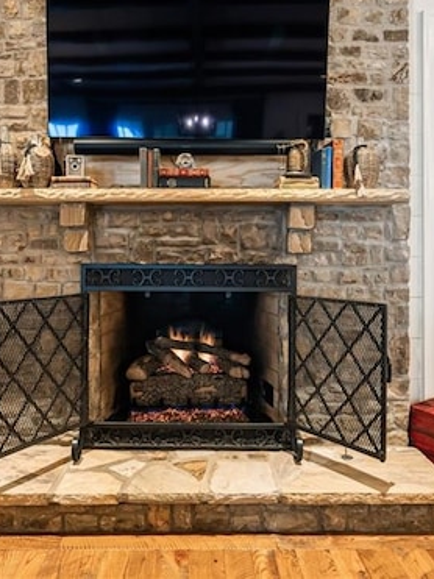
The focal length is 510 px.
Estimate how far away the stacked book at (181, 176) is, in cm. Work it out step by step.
Edge pixels: (157, 177), (210, 178)
Real size ≈ 27.4 cm
Size in pixels = sqrt((210 - 157)^2 + (178 - 177)^2) = 53 px
Depth = focal length * real size / size in pixels = 510 * 27.4 / 53 = 263.7 cm
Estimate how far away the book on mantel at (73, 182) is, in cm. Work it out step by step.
Edge pixels: (50, 181), (96, 182)
Real size ≈ 23.8 cm
Size in pixels = sqrt((96 - 50)^2 + (182 - 181)^2) = 46 px
Depth = focal length * real size / size in pixels = 510 * 23.8 / 46 = 263.9 cm
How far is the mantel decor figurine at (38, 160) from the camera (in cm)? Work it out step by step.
Edge pixels: (35, 134), (35, 188)
Real size ≈ 28.1 cm
Size in pixels = 188 - 134 = 54 px
Depth = focal length * real size / size in pixels = 510 * 28.1 / 54 = 265.4 cm
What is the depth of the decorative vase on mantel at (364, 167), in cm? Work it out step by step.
Edge pixels: (361, 143), (361, 191)
Real size ≈ 25.3 cm
Size in pixels = 191 - 143 = 48 px
Depth = focal length * real size / size in pixels = 510 * 25.3 / 48 = 268.8 cm
